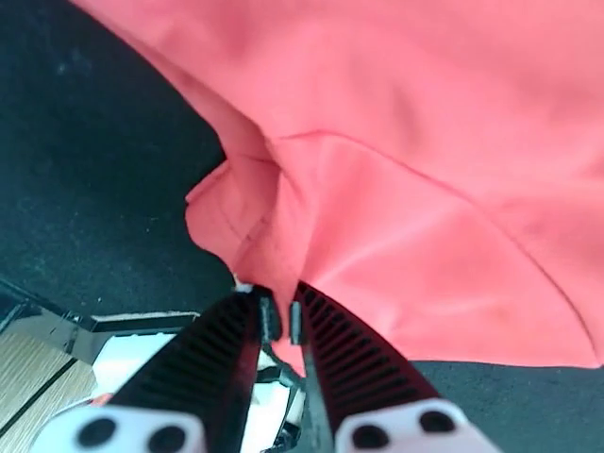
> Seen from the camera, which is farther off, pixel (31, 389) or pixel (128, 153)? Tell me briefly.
Looks like pixel (31, 389).
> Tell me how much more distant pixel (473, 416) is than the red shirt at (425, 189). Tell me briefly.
About 89 millimetres.
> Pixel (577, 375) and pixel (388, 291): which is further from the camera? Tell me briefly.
Probably pixel (577, 375).
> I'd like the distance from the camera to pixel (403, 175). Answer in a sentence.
It's roughly 126 millimetres from the lens.
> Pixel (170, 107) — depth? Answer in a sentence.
It's 132 millimetres away.
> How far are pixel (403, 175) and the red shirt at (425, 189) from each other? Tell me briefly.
Roughly 8 millimetres.
